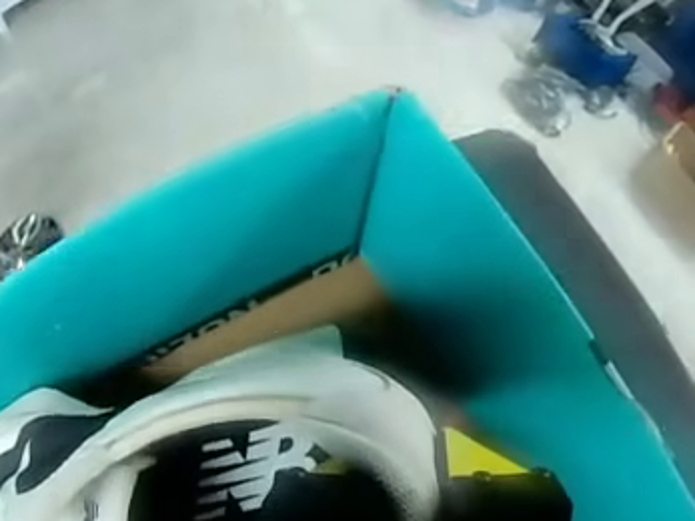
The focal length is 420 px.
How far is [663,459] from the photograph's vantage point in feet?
0.352

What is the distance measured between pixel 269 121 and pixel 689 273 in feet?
5.288

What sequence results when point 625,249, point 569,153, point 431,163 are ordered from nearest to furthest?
point 431,163, point 625,249, point 569,153

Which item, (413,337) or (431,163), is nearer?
(431,163)

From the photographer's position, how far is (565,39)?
1370 mm

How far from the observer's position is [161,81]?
4.375 ft

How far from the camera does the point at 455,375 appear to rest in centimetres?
24.1

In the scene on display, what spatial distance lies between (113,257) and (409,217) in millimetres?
133

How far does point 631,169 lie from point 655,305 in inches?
22.15

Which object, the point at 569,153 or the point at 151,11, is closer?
the point at 569,153

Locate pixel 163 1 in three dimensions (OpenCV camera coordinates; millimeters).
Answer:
(-874, -1132, 1498)

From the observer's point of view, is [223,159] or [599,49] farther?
[599,49]

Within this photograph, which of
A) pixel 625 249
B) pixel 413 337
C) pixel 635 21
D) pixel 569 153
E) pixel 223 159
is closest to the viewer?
pixel 223 159

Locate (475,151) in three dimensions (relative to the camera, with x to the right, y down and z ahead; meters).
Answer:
(0.107, -0.094, 0.341)

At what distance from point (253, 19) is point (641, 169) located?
5.346 ft

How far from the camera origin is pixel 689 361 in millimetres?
1077

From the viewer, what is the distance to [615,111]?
145.6cm

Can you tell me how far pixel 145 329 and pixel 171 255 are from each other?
0.066 metres

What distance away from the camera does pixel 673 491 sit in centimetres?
10.6

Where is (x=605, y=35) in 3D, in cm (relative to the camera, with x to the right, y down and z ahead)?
(105.6, -100.1, 138.3)

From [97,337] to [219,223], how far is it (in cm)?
9.1

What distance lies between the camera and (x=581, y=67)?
4.550 ft

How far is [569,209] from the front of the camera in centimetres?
32.6
